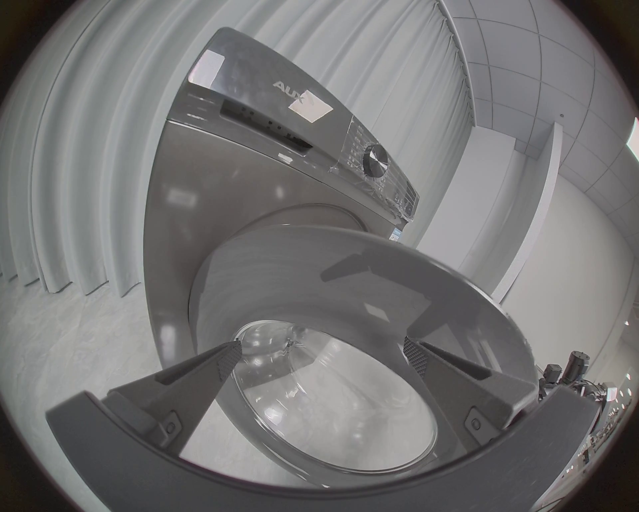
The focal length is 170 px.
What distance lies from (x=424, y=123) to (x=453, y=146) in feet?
3.041

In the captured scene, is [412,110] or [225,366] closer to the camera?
[225,366]

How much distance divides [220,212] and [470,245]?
9.247ft

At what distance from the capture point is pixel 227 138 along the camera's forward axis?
0.490 ft

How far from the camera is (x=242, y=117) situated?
5.75 inches

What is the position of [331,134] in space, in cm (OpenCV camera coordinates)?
(1.7, -16.7, 20.7)

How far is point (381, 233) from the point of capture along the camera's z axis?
1.423 ft

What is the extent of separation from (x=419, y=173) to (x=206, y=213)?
1.777 m

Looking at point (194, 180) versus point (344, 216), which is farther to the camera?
point (344, 216)

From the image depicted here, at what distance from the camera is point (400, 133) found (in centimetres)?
98.8

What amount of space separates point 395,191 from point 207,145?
1.217ft

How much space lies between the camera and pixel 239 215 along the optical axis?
210 mm

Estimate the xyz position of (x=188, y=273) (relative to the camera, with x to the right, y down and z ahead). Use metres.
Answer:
(-0.182, 0.026, 0.204)

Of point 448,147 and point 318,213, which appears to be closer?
point 318,213

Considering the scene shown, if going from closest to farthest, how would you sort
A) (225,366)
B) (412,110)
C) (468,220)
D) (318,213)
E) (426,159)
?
(225,366) → (318,213) → (412,110) → (426,159) → (468,220)

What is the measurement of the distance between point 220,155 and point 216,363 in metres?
0.193

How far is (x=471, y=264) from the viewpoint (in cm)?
196.0

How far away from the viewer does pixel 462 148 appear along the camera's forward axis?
172.7 centimetres

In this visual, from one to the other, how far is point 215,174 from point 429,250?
2.743 meters

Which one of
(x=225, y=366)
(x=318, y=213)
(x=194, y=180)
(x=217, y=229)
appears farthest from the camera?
(x=318, y=213)

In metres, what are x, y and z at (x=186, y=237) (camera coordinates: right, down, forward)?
(-0.165, -0.023, 0.182)

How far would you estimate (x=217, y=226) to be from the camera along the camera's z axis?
0.200m

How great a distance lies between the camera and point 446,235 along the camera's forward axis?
2.123m
